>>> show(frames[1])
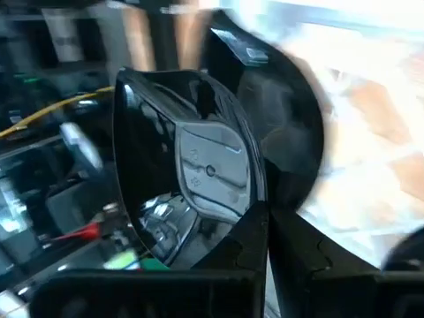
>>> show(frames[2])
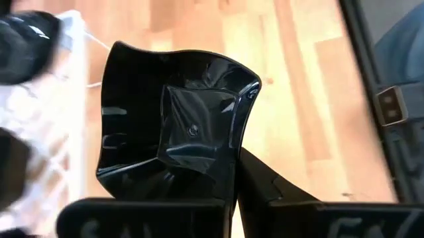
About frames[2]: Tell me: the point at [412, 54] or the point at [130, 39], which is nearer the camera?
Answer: The point at [412, 54]
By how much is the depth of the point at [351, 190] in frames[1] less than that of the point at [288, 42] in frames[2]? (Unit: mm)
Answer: 208 millimetres
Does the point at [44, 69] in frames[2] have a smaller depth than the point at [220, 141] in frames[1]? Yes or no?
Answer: No
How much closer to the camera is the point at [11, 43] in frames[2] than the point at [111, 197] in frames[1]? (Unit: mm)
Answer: 1808 millimetres
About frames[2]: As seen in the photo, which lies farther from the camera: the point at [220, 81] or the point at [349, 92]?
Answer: The point at [349, 92]
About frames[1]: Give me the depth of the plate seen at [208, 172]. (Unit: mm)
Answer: Approx. 133 millimetres
